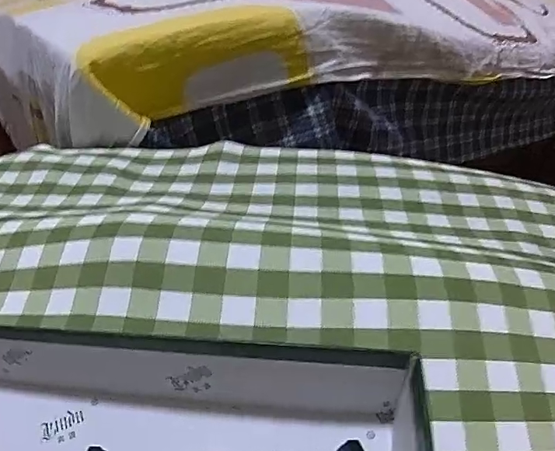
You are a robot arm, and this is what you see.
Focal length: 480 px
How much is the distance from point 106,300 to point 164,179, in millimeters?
151 mm
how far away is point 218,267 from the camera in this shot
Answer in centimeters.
21.8 cm
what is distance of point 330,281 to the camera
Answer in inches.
8.4 in
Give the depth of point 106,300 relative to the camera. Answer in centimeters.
20.7 cm
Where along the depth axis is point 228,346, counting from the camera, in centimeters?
15.1 cm
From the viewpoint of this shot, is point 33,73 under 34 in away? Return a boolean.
true
